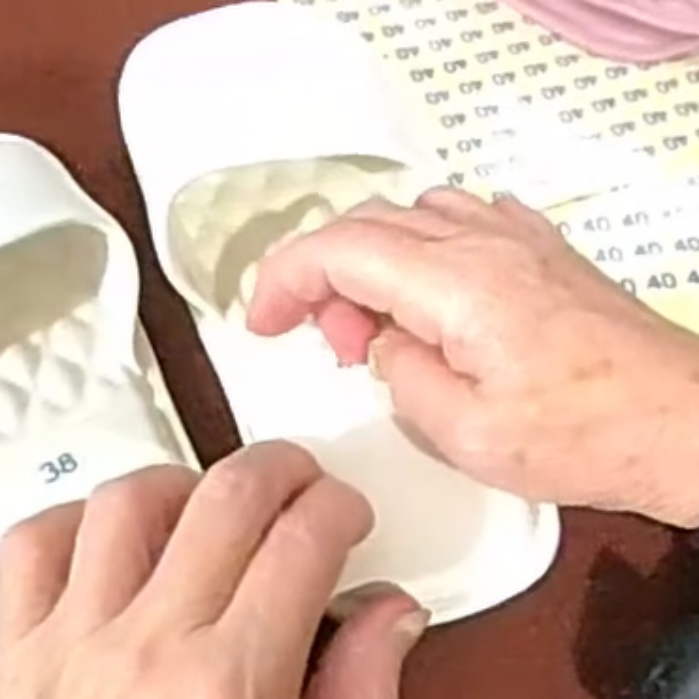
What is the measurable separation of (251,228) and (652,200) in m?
0.142

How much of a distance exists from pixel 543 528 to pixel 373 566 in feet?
0.156

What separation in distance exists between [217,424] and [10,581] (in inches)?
3.34

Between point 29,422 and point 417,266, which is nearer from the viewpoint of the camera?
point 417,266

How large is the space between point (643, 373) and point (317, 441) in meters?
0.098

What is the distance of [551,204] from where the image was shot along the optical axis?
0.408 m

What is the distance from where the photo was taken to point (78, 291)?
36.9 cm

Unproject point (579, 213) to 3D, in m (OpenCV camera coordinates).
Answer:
(0.081, -0.048, 0.405)

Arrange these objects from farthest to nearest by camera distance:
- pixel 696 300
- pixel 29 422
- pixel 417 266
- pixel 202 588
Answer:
1. pixel 696 300
2. pixel 29 422
3. pixel 417 266
4. pixel 202 588

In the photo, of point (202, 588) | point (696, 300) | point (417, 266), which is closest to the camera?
point (202, 588)

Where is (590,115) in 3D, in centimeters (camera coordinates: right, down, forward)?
(9.1, -8.8, 43.0)

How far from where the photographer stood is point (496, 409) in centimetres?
29.2

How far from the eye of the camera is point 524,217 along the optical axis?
13.63 inches

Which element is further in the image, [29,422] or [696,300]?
[696,300]

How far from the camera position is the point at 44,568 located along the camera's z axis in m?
0.282

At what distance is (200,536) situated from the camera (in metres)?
0.271

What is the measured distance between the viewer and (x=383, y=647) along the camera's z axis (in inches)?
11.43

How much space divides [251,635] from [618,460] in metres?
0.095

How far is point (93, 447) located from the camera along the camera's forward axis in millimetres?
335

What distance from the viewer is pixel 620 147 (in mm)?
421

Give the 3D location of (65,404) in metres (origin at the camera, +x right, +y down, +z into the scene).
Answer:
(-0.082, 0.015, 0.343)

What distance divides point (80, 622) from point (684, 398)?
0.150m
